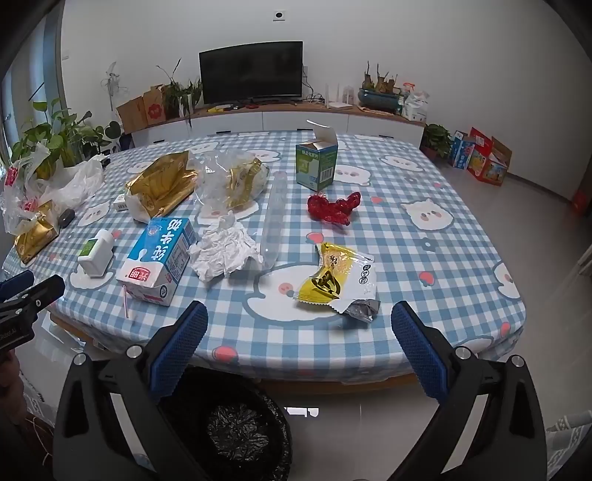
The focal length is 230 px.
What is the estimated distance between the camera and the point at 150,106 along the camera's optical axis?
1.184 metres

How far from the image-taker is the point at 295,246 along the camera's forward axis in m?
0.294

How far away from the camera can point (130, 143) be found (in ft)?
4.541

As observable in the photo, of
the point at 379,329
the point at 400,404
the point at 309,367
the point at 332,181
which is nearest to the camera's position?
the point at 309,367

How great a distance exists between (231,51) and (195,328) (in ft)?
5.618

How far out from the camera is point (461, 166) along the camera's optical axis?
1.621 meters

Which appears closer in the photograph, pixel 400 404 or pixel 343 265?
pixel 343 265

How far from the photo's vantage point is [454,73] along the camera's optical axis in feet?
3.768

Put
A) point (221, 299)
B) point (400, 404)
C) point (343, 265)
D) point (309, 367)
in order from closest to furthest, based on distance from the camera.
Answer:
point (309, 367) → point (221, 299) → point (343, 265) → point (400, 404)

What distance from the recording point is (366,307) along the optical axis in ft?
0.670

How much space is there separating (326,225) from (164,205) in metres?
0.274

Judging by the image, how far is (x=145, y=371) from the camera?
0.053 m

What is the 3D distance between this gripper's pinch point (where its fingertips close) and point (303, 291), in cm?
9.4

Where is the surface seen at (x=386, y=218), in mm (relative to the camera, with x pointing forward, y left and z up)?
(338, -132, 34)

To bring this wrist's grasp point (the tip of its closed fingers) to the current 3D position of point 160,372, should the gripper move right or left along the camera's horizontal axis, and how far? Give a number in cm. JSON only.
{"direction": "left", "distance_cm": 4.8}

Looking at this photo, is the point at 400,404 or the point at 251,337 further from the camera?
the point at 400,404

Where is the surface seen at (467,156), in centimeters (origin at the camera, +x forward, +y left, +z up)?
(155.0, -148.2, 75.6)

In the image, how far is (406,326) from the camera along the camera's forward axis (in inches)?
3.45

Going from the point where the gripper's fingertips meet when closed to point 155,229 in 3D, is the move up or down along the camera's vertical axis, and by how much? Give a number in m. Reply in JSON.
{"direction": "up", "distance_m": 0.051}

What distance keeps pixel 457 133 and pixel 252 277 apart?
2.128m

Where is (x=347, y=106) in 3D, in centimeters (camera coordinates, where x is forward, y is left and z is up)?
(138.0, -32.0, 94.3)

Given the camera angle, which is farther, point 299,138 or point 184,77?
point 184,77

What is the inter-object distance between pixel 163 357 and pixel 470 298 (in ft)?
1.051

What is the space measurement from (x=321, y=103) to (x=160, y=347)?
170.9cm

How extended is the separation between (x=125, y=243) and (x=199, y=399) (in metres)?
0.375

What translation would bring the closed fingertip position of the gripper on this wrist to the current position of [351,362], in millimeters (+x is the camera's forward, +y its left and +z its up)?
(63, -46, -79)

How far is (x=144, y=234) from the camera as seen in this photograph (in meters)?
0.247
